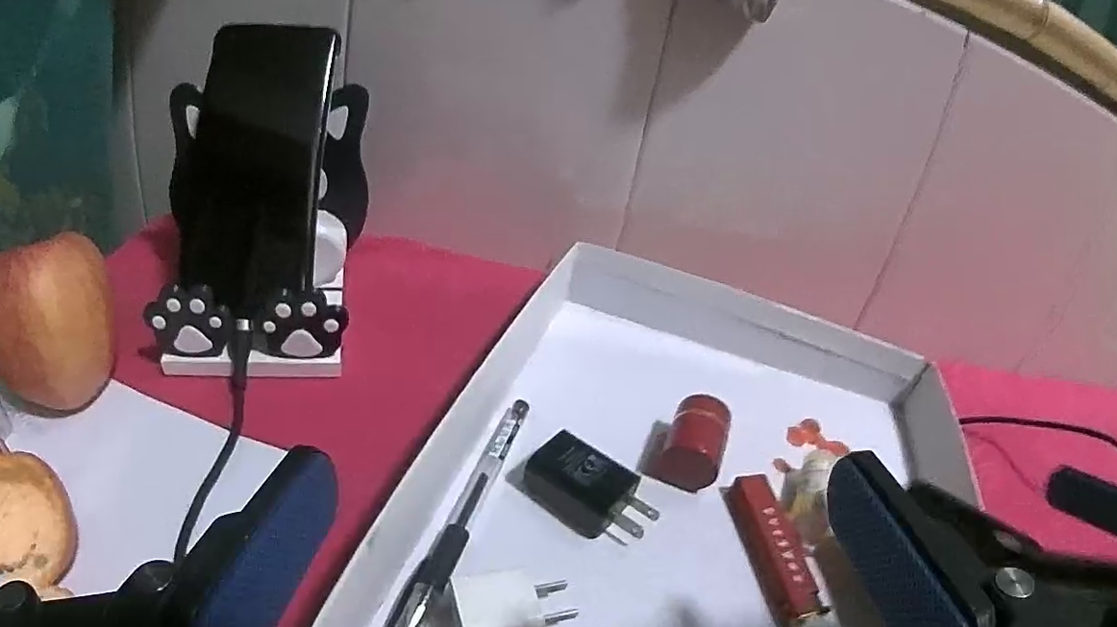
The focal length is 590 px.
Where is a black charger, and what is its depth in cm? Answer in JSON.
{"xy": [585, 484], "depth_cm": 23.5}
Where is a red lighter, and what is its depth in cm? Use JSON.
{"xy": [778, 551], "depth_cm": 23.0}
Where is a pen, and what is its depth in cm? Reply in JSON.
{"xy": [460, 513], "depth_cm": 23.0}
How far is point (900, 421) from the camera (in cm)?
34.2
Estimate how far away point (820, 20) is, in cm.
30.9
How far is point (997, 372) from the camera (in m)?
0.430
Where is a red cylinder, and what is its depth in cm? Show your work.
Position in the image: (691, 441)
Opposite edges: (667, 428), (723, 456)
Span in the image = √((723 − 667)² + (456 − 428)²) = 63 px
True span ≈ 2.9 cm
Distance = focal length × true span ÷ span in the image = 590 × 2.9 ÷ 63 = 27.2 cm
